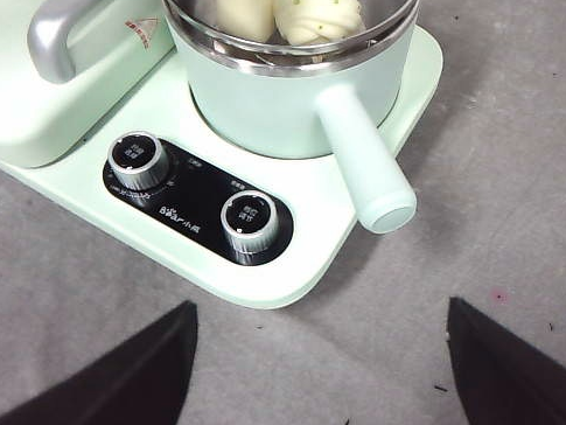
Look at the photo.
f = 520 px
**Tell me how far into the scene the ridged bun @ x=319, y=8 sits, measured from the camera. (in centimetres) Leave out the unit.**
31.5

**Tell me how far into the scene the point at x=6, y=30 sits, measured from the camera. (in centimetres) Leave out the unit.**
37.0

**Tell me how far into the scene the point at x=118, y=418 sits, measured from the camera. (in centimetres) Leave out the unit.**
8.8

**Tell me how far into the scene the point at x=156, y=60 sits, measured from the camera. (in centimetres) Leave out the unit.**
38.8

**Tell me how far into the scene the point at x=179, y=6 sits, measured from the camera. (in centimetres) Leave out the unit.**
28.6

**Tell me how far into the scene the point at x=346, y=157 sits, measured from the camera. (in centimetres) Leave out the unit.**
27.8

